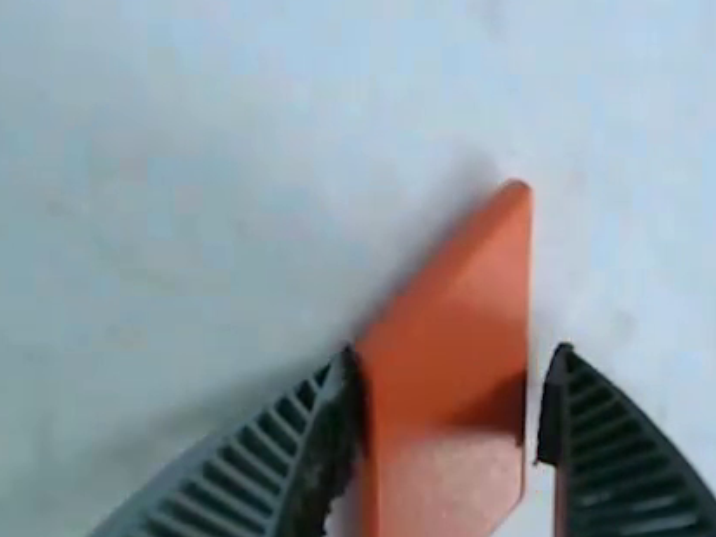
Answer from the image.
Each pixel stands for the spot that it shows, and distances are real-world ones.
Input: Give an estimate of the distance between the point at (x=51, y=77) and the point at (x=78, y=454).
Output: I get 57 millimeters.
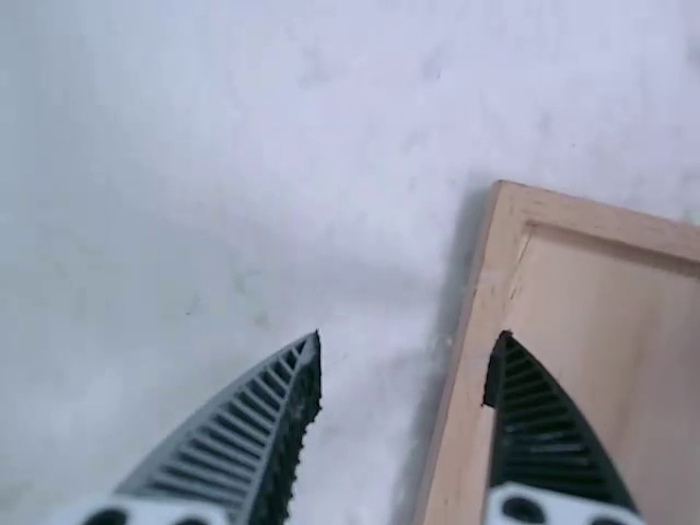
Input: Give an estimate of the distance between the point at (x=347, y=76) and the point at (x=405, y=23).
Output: I get 22 millimeters.
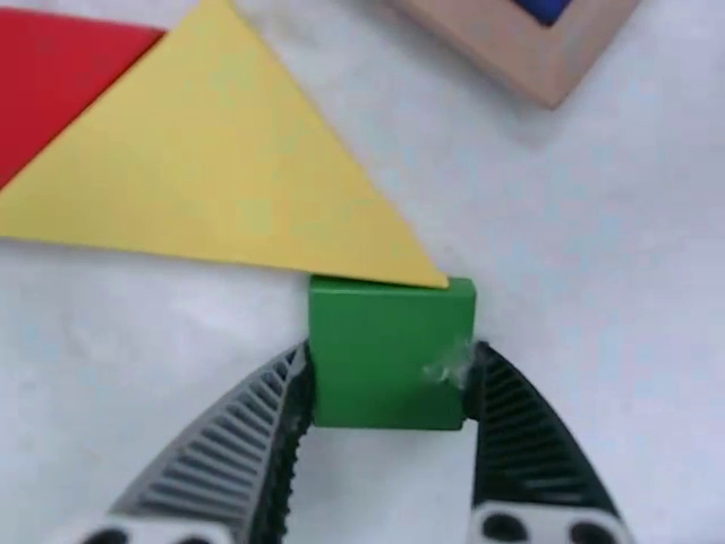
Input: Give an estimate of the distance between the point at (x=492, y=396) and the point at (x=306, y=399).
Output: I get 41 millimeters.
